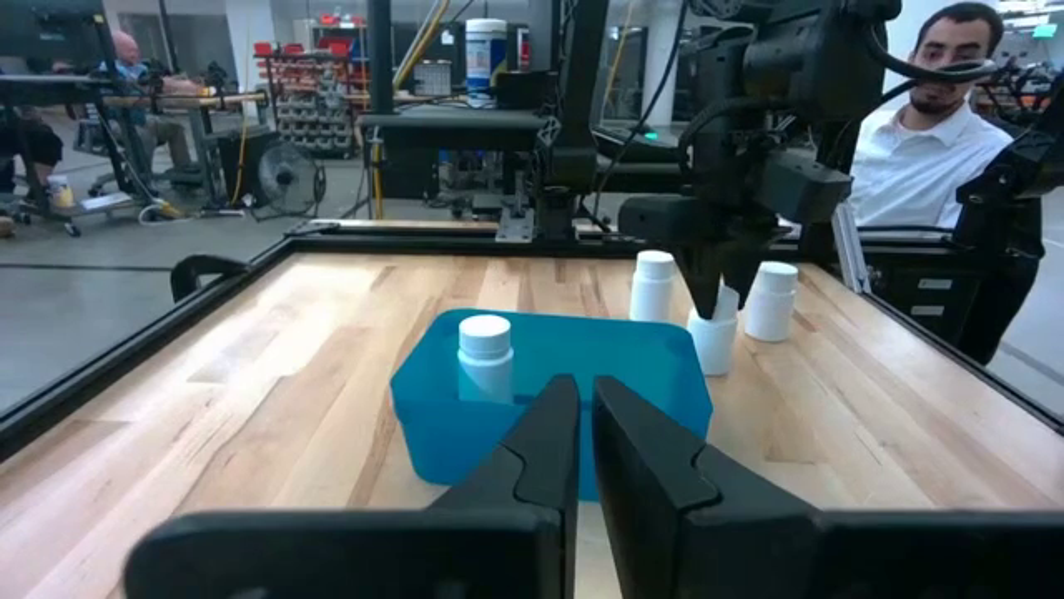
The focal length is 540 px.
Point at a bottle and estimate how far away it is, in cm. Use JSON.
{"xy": [486, 351], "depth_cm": 37.3}
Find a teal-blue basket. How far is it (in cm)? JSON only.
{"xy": [589, 348], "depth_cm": 41.9}
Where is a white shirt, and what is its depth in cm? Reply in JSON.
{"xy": [915, 165], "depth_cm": 112.0}
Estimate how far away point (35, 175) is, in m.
3.166
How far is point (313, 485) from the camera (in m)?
0.348
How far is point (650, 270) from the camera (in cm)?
53.1
